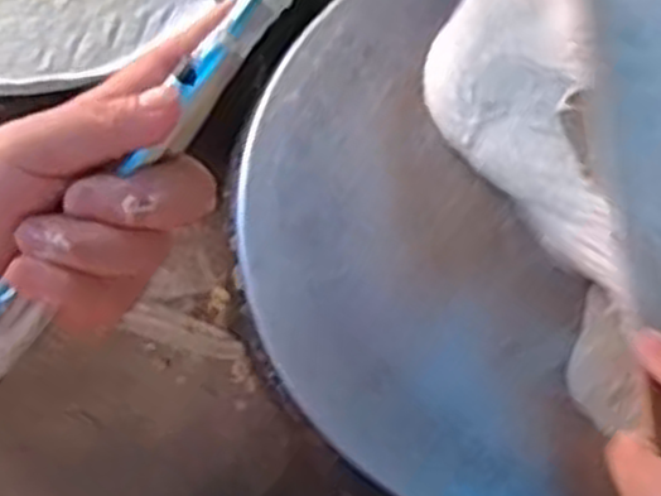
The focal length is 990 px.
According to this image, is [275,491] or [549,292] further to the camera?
[275,491]

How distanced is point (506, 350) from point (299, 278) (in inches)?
4.76

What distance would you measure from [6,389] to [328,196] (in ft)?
3.559

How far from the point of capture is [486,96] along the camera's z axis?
1.834ft

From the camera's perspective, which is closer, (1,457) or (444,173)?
(444,173)

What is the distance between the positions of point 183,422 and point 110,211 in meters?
1.119

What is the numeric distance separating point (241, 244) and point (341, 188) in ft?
0.216

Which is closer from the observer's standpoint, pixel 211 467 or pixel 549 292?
pixel 549 292

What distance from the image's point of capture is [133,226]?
340mm

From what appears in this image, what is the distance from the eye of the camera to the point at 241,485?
4.483 ft

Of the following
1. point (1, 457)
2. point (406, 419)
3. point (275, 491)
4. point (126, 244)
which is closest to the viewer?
point (126, 244)

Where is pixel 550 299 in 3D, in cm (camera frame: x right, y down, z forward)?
(12.2, 2.9, 54.0)

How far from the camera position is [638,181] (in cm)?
55.3

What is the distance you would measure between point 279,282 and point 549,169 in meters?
0.162

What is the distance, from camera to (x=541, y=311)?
53.8cm

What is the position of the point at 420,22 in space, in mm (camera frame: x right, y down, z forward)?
(55, -136, 600)

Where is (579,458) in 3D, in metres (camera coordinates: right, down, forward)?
(0.137, 0.116, 0.531)

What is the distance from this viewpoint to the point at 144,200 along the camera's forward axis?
33.6cm

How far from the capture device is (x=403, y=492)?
524 millimetres

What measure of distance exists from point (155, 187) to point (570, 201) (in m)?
0.273

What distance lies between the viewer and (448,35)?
58.8 centimetres

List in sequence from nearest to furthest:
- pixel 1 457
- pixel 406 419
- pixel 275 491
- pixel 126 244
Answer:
pixel 126 244 < pixel 406 419 < pixel 275 491 < pixel 1 457

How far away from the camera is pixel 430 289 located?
54.5 cm
